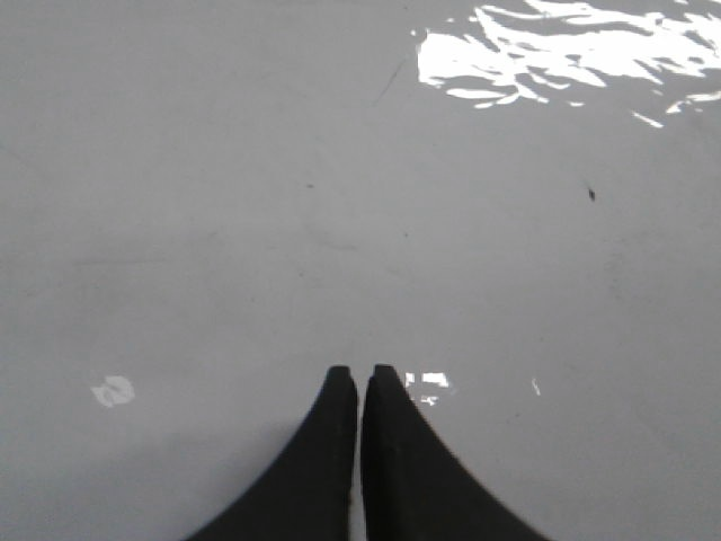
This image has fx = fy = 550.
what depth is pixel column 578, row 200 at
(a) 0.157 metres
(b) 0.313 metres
(a) 0.157 metres
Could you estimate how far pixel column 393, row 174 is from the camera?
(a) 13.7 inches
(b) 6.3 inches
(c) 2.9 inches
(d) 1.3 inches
(b) 6.3 inches
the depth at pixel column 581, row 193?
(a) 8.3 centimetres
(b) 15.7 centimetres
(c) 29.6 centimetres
(b) 15.7 centimetres
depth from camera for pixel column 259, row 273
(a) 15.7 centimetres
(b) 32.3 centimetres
(a) 15.7 centimetres
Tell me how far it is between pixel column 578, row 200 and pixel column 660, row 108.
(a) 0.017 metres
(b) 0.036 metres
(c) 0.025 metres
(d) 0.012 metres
(b) 0.036 metres
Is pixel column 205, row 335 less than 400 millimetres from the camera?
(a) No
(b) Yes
(b) Yes
